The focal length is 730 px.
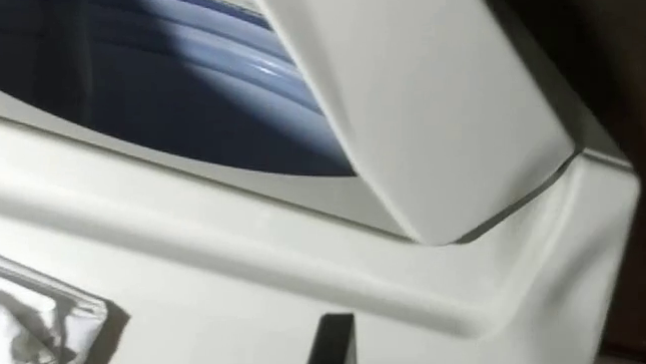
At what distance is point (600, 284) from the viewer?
49.2 cm

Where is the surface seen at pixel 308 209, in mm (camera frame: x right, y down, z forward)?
(-8, 18, 488)

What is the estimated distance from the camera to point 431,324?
1.577 ft

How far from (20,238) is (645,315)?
1444mm

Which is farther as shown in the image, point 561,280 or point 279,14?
point 561,280

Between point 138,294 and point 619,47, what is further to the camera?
point 619,47

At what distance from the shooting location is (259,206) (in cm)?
48.1

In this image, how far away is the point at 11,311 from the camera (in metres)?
0.42

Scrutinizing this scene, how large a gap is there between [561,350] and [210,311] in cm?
23.9

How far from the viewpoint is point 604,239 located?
19.42 inches

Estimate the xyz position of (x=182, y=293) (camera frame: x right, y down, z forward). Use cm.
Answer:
(-8.5, 6.9, 46.3)

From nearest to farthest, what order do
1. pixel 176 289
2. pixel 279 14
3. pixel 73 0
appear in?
pixel 279 14 < pixel 176 289 < pixel 73 0

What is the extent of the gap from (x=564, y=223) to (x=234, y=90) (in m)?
0.65

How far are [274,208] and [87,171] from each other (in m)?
0.11

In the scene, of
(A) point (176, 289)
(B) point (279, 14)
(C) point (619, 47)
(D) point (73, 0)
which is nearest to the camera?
(B) point (279, 14)

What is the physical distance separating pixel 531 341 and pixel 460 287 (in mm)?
63

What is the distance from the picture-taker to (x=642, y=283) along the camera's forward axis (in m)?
1.51

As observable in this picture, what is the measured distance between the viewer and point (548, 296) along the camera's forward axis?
488mm

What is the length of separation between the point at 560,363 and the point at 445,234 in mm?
132

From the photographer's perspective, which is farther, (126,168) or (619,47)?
(619,47)

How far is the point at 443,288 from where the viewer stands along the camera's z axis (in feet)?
1.61

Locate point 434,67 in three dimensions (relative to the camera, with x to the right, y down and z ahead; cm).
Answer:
(6.6, -6.7, 43.3)

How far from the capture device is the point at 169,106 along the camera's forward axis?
1.07 metres
